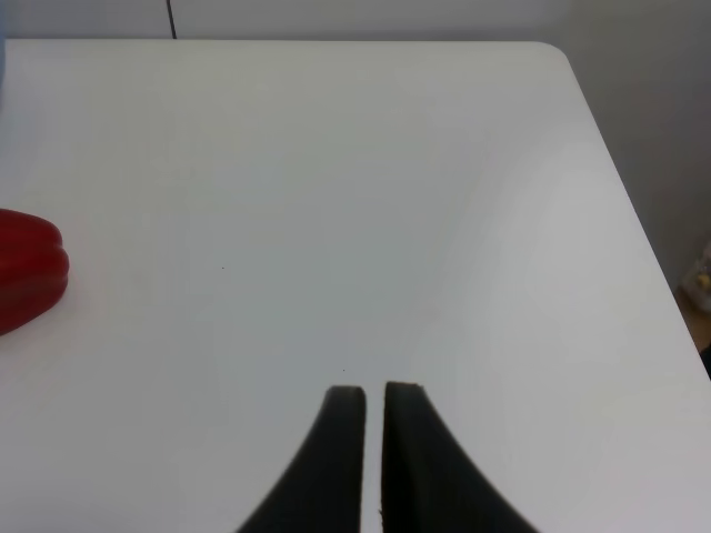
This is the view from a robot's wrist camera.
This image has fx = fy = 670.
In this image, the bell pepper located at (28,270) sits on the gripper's left.
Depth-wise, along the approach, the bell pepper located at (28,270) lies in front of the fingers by 12 inches.
